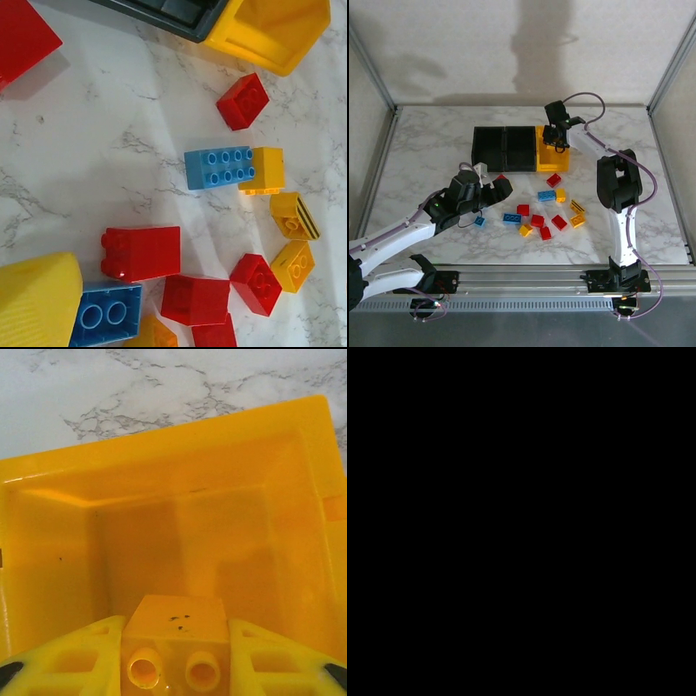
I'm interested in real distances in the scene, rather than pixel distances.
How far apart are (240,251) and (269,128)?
0.14m

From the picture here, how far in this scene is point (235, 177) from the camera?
0.932ft

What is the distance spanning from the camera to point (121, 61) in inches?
9.81

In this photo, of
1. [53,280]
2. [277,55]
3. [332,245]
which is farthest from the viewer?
[332,245]

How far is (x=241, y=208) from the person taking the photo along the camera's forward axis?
1.052 ft

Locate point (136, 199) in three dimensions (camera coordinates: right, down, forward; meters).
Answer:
(-0.026, 0.019, 0.249)

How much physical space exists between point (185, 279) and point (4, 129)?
0.495ft

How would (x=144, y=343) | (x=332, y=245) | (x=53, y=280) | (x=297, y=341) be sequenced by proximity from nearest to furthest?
(x=53, y=280), (x=144, y=343), (x=297, y=341), (x=332, y=245)

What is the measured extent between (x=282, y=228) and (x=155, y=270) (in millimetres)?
189

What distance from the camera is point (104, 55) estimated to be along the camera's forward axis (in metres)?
0.24

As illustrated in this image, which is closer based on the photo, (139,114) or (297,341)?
(139,114)

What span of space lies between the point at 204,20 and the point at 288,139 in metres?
0.19

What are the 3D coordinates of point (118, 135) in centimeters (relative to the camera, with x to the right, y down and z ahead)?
(-3.8, -2.7, 24.4)

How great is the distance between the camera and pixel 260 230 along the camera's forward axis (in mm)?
337

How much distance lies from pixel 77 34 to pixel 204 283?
191 mm

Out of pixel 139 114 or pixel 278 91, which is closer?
pixel 139 114

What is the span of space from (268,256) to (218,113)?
15.4cm

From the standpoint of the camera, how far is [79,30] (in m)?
0.23

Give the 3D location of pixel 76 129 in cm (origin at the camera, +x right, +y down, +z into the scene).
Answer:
(-6.1, -2.8, 22.5)

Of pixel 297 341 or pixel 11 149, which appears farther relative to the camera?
pixel 297 341

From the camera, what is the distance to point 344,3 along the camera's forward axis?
0.51 m

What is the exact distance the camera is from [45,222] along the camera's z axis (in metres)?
0.21

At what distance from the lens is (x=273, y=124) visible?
36.4 centimetres
